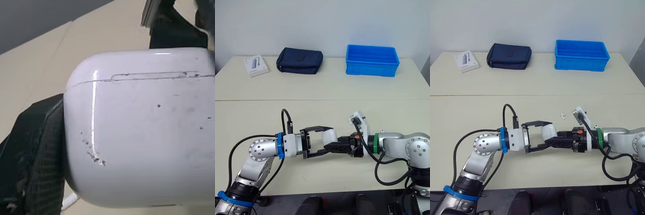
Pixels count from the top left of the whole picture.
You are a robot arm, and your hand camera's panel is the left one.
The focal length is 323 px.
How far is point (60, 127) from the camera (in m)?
0.084
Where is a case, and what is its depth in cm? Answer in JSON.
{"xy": [158, 126], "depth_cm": 7.7}
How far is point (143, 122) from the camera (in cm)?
7.8
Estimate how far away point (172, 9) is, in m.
0.150
